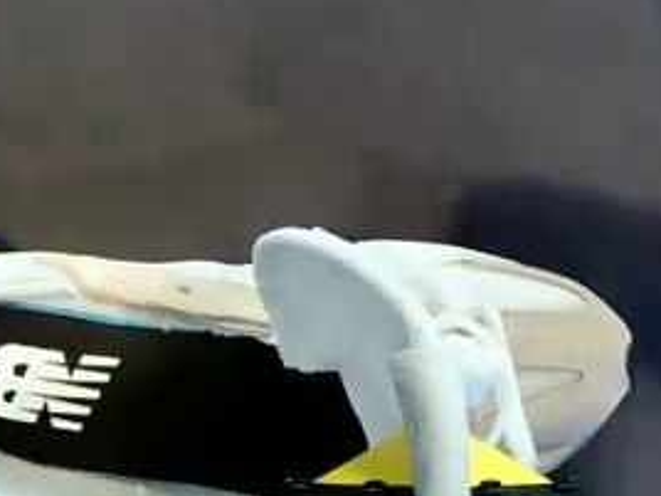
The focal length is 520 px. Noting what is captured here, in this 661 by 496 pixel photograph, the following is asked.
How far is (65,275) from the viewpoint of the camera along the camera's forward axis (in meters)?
0.160

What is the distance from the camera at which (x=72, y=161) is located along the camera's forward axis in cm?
21.6

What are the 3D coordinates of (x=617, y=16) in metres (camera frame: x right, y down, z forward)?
(0.165, -0.140, 0.251)

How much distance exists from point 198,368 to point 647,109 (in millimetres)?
264

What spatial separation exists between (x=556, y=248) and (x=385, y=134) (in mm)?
98

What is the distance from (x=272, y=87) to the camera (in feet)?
0.747

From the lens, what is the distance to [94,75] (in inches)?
8.70

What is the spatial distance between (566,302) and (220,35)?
0.190m

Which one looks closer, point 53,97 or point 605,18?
point 53,97

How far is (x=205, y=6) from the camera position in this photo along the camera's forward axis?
0.229 m

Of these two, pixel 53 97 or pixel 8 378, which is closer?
pixel 8 378

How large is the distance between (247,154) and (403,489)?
0.554 ft

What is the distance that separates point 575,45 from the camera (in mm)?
246

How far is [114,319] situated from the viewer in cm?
17.0

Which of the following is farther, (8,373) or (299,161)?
(299,161)

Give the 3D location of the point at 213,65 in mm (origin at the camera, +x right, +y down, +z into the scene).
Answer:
(-57, -83, 227)

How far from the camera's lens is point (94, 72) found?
0.221 m
